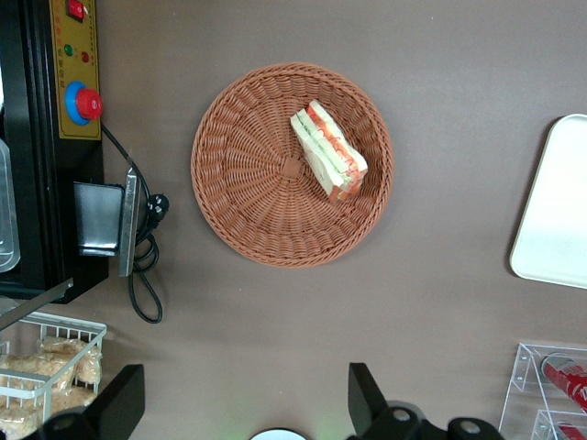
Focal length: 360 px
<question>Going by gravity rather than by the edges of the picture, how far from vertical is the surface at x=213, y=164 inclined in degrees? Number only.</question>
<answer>36</answer>
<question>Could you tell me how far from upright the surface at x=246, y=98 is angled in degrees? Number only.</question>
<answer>34</answer>
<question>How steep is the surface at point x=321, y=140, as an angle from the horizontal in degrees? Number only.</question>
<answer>44</answer>
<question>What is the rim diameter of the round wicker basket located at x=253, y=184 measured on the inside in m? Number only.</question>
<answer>0.27</answer>
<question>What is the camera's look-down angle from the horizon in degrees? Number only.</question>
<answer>79</answer>
